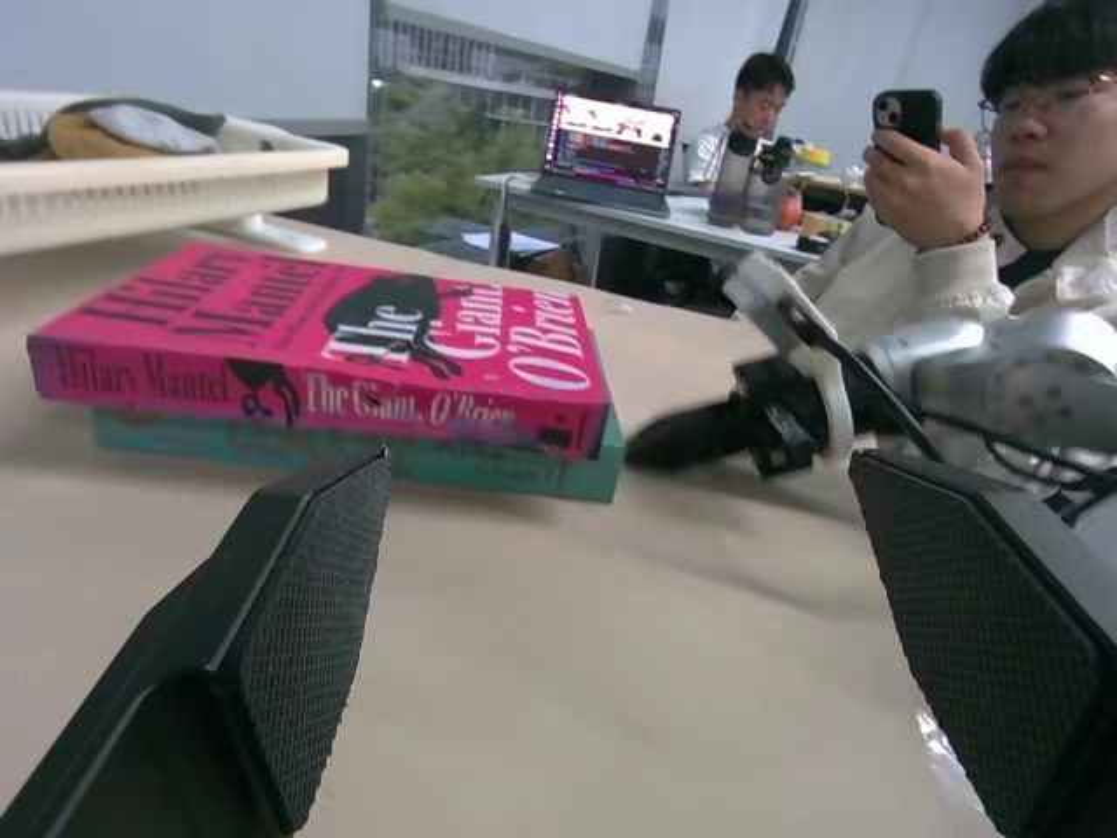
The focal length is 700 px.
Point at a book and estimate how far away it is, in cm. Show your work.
Pixel: (219, 332)
Edge pixels: (62, 316), (602, 375)
Size in pixels = √((602 − 62)² + (375 − 316)²) = 543 px
Actual size ≈ 23.0 cm
Depth = focal length × actual size / size in pixels = 700 × 23.0 / 543 = 29.7 cm
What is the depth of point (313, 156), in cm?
56.5
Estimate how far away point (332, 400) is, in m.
0.285
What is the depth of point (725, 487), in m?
0.369
